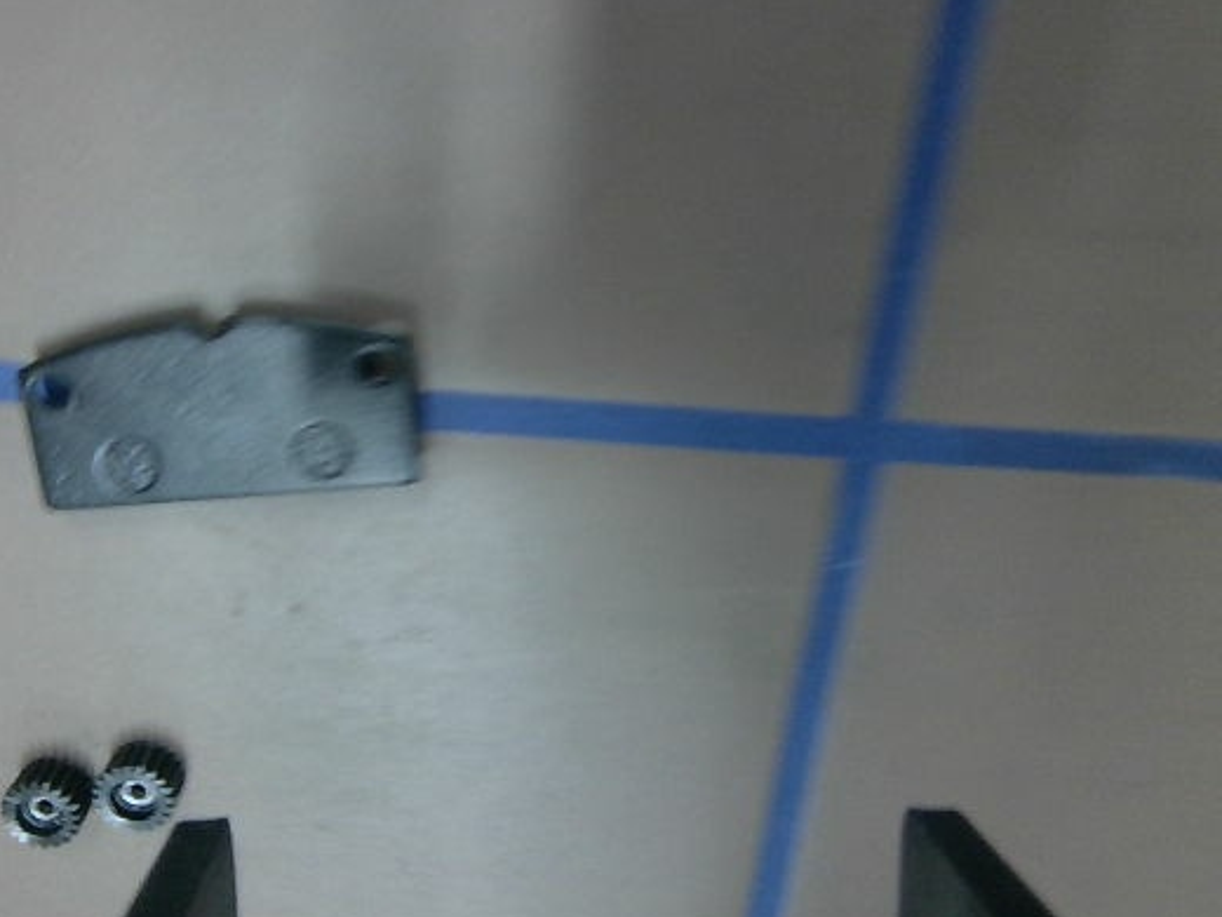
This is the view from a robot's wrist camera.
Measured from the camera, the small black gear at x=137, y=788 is 29 cm away.
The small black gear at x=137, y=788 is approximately 2 cm in width.
